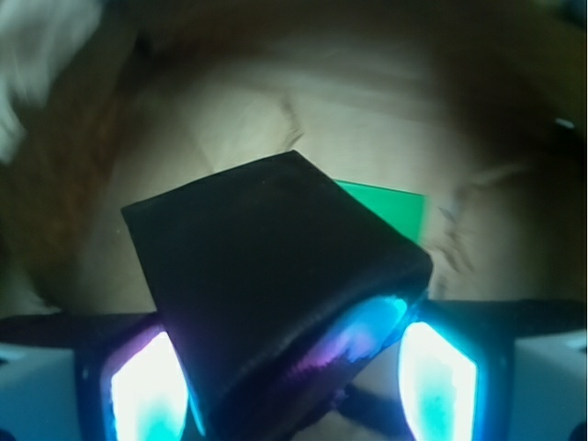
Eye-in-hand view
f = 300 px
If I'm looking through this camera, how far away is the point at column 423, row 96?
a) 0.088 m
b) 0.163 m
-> b
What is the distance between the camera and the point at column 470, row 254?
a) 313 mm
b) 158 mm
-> b
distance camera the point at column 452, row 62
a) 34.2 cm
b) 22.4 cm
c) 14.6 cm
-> c
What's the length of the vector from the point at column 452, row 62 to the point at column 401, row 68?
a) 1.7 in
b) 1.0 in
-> b
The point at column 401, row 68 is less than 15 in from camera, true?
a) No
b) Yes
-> b
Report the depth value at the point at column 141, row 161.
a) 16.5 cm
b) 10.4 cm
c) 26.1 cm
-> a
